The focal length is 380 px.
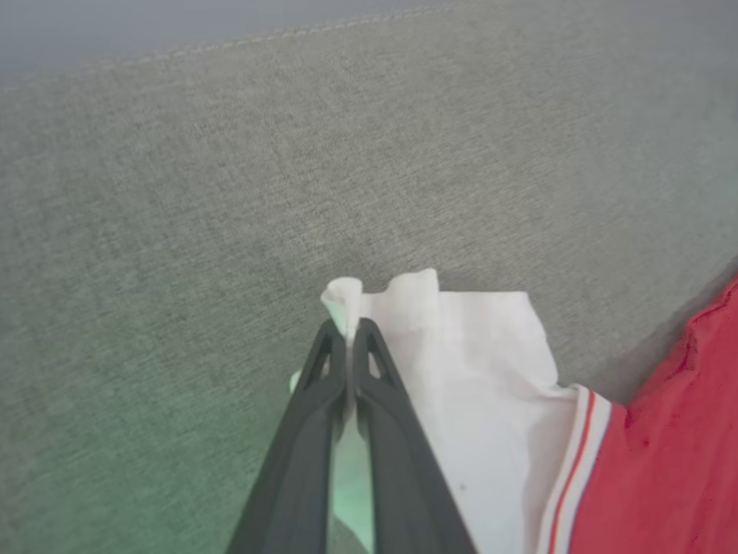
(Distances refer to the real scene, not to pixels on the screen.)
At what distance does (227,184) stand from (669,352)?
218 millimetres

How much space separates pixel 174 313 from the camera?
0.114m

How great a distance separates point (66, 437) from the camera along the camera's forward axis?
0.099 meters

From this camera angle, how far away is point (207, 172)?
125 millimetres

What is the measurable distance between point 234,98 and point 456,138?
0.092 m

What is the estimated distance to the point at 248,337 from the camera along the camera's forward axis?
0.120 metres

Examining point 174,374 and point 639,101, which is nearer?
point 174,374

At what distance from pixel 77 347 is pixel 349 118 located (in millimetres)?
120

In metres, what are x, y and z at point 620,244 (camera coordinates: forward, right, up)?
(0.191, 0.125, 0.016)

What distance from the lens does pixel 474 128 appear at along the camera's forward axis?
170 millimetres

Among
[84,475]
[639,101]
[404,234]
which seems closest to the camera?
[84,475]

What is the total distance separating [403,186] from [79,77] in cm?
11.8

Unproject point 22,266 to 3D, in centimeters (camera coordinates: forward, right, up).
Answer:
(10.2, -9.8, 0.3)

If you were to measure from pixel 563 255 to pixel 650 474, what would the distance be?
9.5 cm

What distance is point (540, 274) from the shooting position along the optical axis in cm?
16.7

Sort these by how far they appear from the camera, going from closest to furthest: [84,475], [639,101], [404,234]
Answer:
[84,475]
[404,234]
[639,101]

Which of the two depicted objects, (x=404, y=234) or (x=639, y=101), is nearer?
(x=404, y=234)

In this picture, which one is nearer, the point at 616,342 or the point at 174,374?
the point at 174,374

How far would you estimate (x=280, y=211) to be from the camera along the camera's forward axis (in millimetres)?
131

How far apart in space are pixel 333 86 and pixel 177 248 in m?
0.087

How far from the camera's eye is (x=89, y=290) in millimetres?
107

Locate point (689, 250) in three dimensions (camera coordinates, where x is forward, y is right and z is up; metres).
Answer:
(0.213, 0.178, 0.015)

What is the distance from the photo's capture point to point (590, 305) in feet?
0.578
